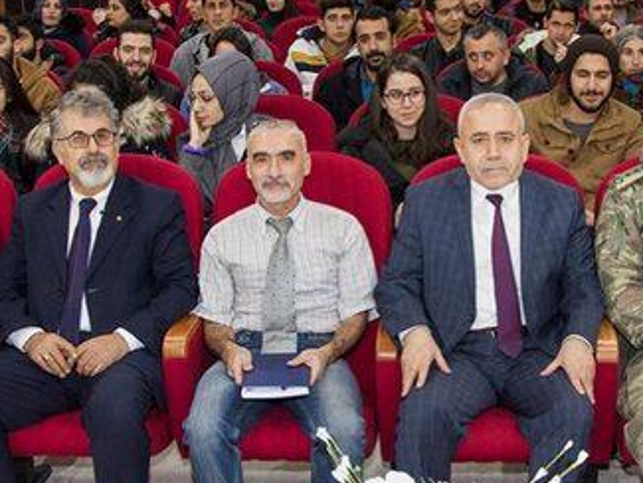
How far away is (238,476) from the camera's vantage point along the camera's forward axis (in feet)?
9.50

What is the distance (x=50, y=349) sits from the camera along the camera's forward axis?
9.96ft

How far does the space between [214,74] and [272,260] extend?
116 centimetres

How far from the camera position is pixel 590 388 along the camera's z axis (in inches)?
110

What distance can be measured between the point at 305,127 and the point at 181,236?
137 cm

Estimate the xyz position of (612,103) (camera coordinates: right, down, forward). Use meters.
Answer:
(1.13, -0.53, 4.09)

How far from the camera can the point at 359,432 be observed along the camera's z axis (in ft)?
9.32

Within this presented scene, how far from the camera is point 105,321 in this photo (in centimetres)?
318

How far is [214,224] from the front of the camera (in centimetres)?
331

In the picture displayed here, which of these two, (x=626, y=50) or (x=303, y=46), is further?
(x=303, y=46)

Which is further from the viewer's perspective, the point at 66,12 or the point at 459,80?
the point at 66,12

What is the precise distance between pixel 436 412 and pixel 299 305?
22.7 inches

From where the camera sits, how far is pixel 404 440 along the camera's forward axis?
2785 millimetres

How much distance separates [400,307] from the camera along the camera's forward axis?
2.99 m

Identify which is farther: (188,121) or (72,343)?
(188,121)

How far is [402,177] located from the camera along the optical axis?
4.06 m

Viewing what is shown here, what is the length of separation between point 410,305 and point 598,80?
149cm

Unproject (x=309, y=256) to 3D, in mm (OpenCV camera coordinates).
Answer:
(-33, 43, 3123)

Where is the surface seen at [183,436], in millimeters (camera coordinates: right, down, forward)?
(-371, 526, 2958)

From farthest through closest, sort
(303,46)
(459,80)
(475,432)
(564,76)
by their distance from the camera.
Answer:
(303,46), (459,80), (564,76), (475,432)

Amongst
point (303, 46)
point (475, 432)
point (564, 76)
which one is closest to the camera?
point (475, 432)

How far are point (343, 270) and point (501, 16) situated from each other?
4384 mm

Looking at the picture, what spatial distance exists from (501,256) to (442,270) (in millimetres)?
172
